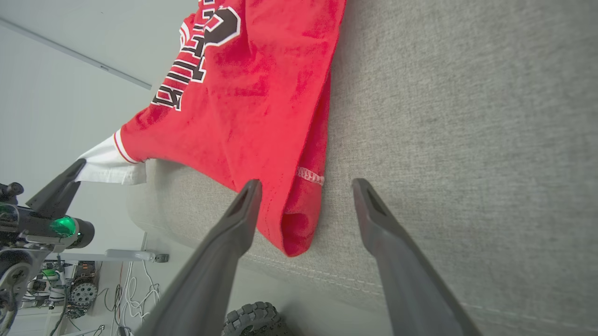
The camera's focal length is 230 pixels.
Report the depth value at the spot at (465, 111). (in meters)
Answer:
0.095 m.
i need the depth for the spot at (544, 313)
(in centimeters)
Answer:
7.5 cm.
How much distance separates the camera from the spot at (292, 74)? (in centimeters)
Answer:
15.9 cm.
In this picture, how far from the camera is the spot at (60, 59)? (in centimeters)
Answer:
102.2 cm.
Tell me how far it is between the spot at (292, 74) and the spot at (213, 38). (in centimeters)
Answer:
9.9 cm.
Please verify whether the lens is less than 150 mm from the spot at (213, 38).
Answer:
No.
